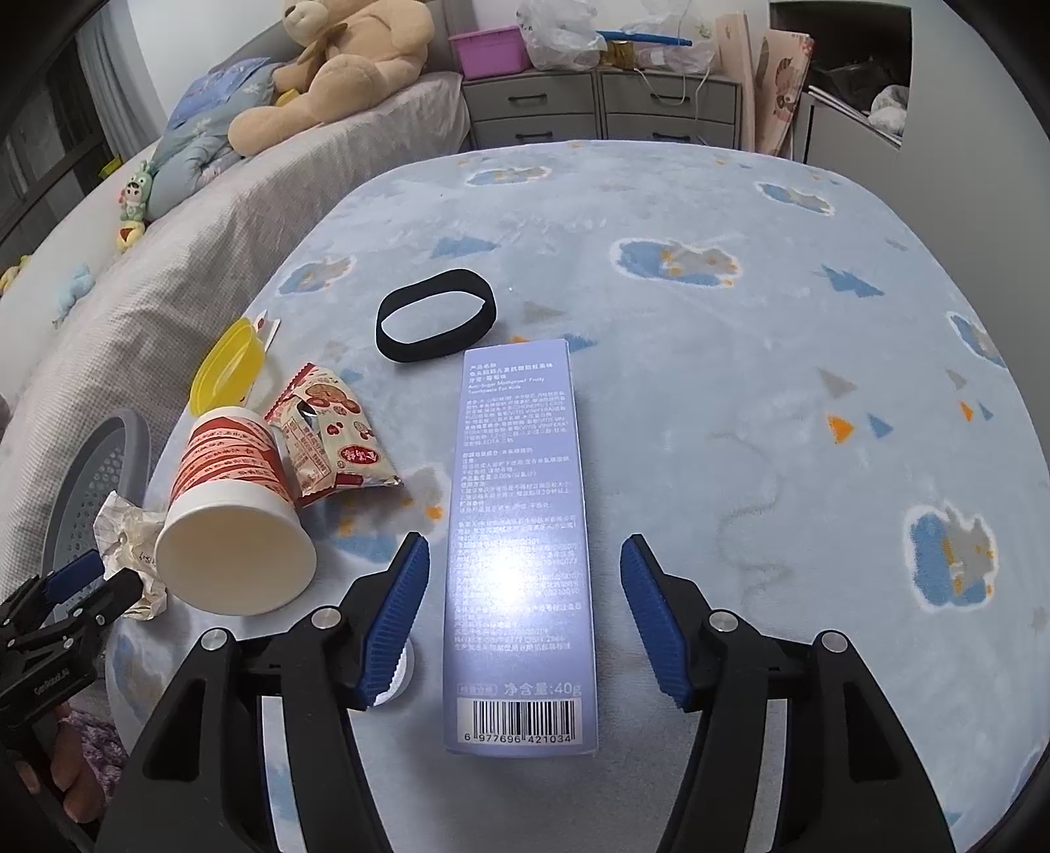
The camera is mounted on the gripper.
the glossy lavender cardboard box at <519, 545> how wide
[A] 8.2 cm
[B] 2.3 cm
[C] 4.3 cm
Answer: C
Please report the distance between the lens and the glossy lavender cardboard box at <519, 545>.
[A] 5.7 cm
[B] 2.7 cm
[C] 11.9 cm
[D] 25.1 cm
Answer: C
